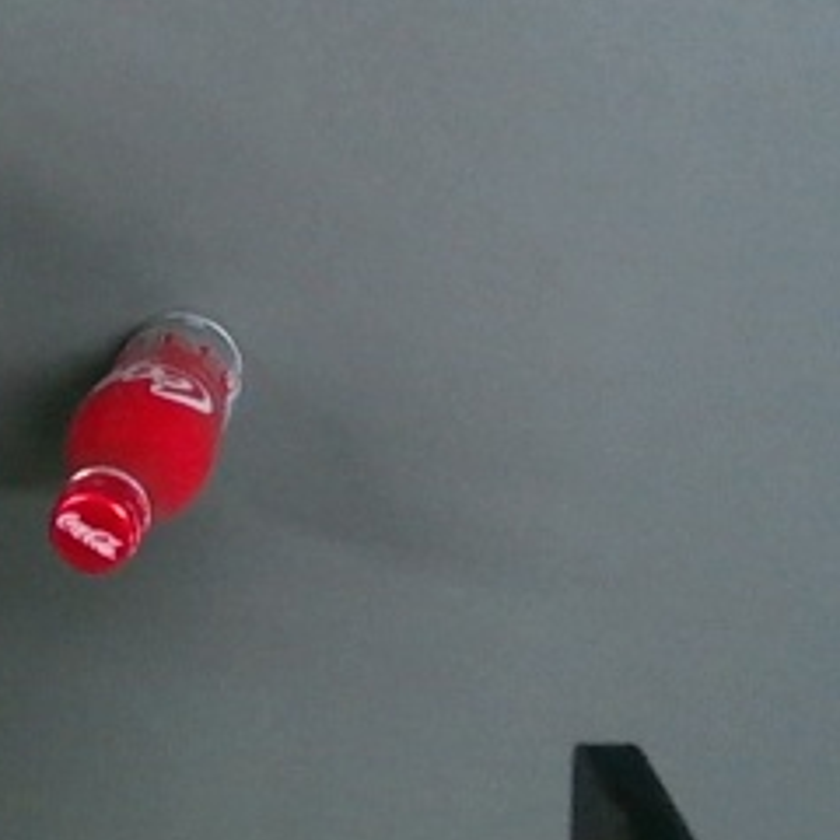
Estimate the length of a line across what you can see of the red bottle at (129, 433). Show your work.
True size ≈ 5.1 cm
Edges: (86, 402), (202, 486)
Size in the image = sqrt((202 - 86)^2 + (486 - 402)^2) = 143 px
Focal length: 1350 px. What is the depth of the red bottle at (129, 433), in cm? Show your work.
Depth = focal length * true size / size in the image = 1350 * 5.1 / 143 = 48.1 cm
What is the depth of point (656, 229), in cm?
56.6
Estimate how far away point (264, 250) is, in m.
0.580
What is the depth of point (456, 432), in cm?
59.1
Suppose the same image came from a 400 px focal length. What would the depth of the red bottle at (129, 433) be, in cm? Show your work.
Depth = focal length * true size / size in the image = 400 * 5.1 / 143 = 14.3 cm
